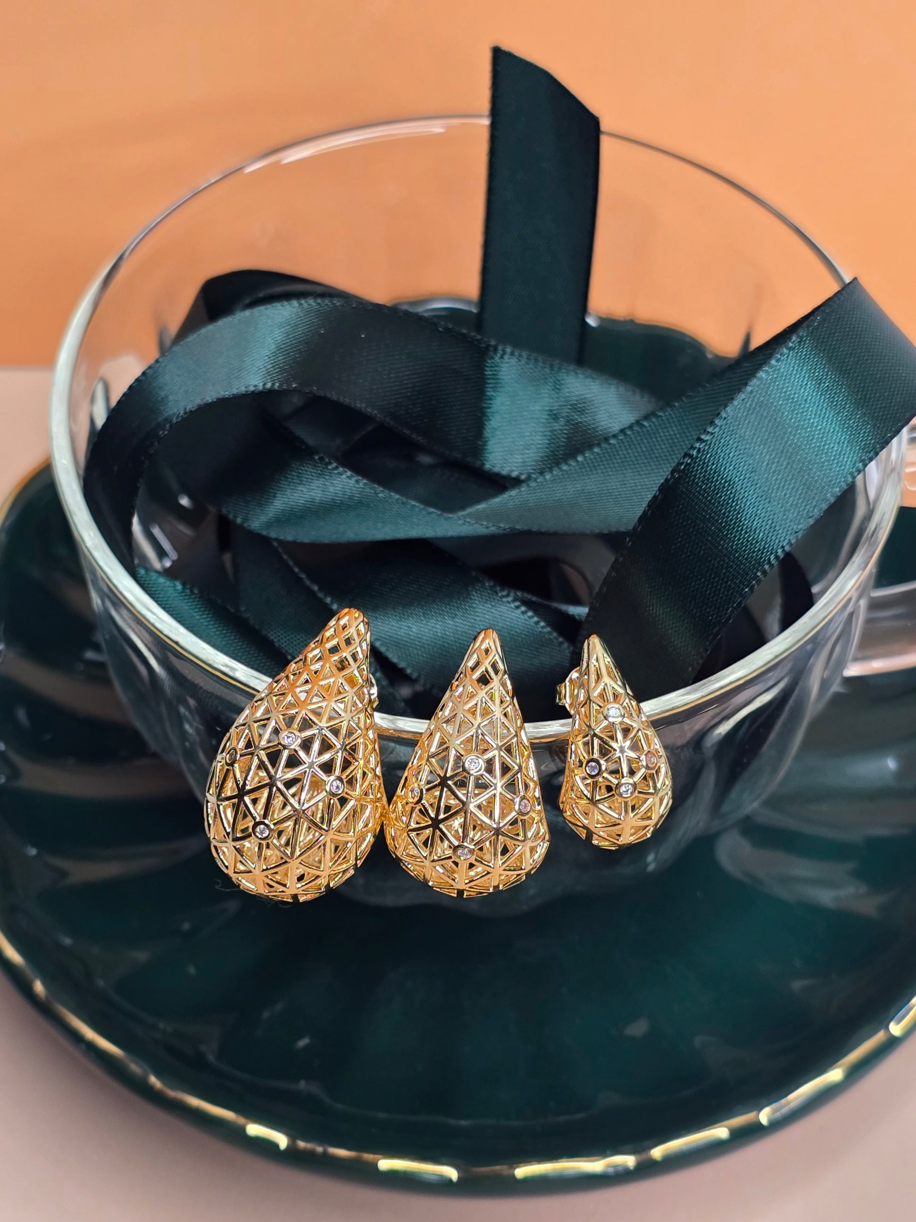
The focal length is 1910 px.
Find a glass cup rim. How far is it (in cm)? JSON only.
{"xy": [415, 725], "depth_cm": 19.9}
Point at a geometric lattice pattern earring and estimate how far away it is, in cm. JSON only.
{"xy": [301, 772], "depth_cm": 19.1}
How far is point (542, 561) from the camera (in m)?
0.252
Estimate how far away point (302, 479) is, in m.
0.240
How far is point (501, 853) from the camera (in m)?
0.194
